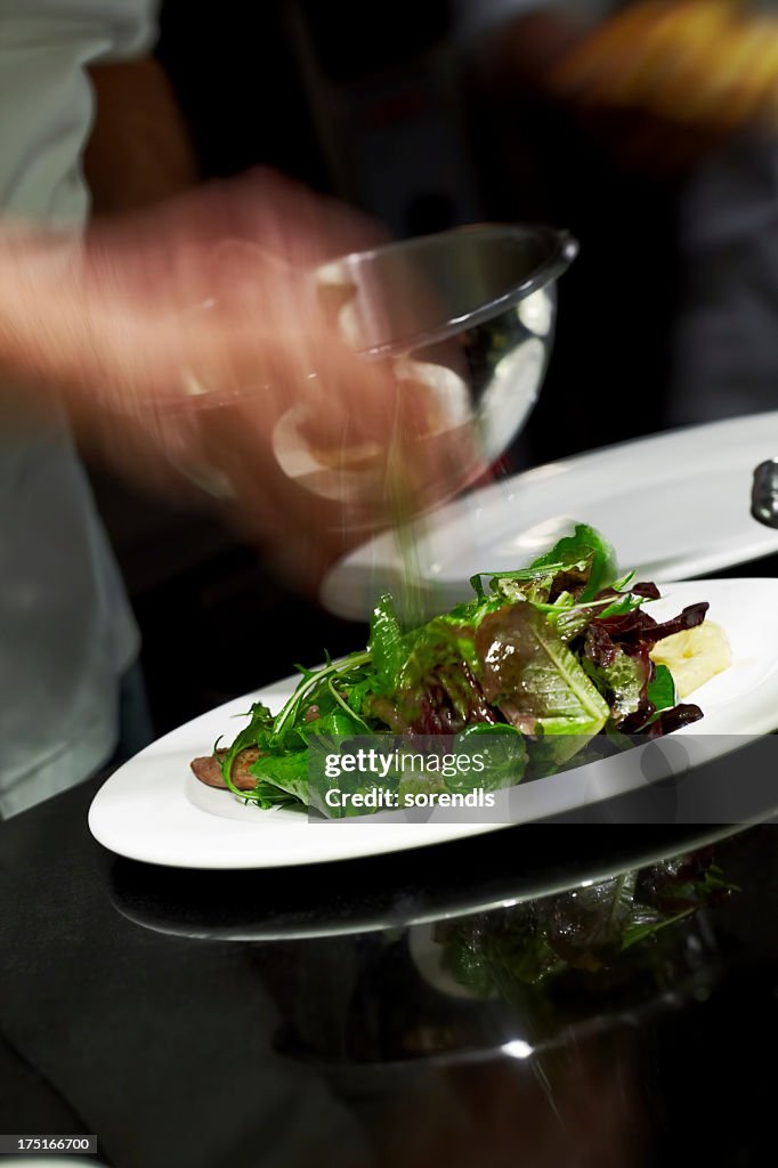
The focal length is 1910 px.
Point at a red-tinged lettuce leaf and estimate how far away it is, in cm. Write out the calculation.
Location: (537, 679)
Endpoints: (488, 616), (585, 739)
Apparent size = sqrt((585 - 488)^2 + (739 - 616)^2) = 157 px
True size ≈ 6.2 cm
Distance from the camera = focal length * true size / apparent size = 1910 * 6.2 / 157 = 75.4 cm
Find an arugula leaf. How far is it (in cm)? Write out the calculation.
Location: (386, 645)
Endpoints: (385, 593), (387, 691)
Apparent size = sqrt((387 - 385)^2 + (691 - 593)^2) = 98 px
True size ≈ 4.1 cm
Distance from the camera = focal length * true size / apparent size = 1910 * 4.1 / 98 = 79.9 cm
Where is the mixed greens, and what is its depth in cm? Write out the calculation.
Location: (485, 682)
Endpoints: (223, 760), (702, 616)
Apparent size = sqrt((702 - 223)^2 + (760 - 616)^2) = 500 px
True size ≈ 20.3 cm
Distance from the camera = focal length * true size / apparent size = 1910 * 20.3 / 500 = 77.5 cm
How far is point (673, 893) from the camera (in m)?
0.690
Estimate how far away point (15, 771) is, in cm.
116.4
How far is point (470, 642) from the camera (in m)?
0.771
